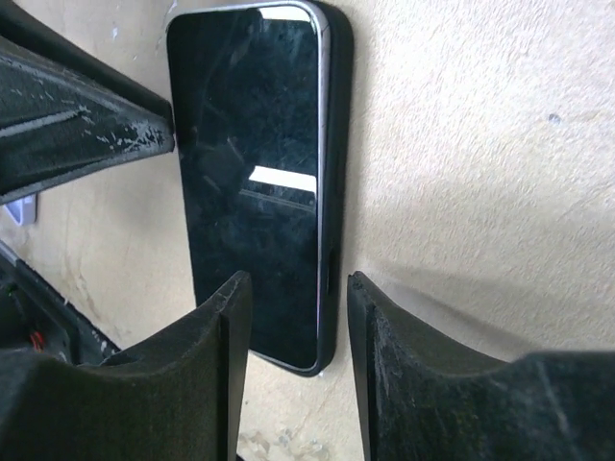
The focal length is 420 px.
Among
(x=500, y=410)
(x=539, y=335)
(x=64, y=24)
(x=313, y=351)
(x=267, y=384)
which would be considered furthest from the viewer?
(x=64, y=24)

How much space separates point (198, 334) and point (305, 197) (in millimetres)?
82

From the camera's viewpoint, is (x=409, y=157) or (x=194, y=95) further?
(x=194, y=95)

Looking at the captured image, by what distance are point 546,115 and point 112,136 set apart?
15.0 centimetres

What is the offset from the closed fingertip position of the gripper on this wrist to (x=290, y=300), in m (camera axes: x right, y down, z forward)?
(-0.004, 0.012, 0.028)

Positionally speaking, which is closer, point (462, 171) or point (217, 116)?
point (462, 171)

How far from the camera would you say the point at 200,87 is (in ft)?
0.570

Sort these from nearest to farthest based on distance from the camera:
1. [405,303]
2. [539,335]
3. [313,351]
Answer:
[539,335]
[405,303]
[313,351]

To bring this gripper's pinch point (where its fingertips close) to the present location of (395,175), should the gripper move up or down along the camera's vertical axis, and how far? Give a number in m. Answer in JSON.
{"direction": "up", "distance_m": 0.037}

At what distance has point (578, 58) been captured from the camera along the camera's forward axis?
0.109 meters

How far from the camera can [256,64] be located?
15.5cm

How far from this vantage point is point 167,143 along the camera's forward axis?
0.559 feet

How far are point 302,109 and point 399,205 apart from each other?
0.160 ft

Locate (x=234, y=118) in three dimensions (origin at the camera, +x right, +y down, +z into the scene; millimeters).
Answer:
(-29, -45, 168)

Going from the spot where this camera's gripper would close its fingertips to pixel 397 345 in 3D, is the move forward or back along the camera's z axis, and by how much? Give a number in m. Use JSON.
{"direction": "back", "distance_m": 0.066}

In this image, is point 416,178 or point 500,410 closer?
point 500,410

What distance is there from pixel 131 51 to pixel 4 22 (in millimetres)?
78

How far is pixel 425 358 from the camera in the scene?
0.073 metres

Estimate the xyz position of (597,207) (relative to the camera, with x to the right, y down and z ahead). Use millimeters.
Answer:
(79, -6, 114)

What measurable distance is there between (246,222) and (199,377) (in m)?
0.109

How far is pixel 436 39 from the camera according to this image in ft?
0.424

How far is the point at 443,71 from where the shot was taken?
0.427ft

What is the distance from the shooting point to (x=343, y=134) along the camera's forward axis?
0.154 metres

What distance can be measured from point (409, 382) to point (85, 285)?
0.337 m

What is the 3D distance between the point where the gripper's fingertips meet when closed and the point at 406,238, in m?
0.041

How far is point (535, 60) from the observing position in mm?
115

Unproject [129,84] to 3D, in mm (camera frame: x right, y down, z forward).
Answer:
(-74, -61, 173)
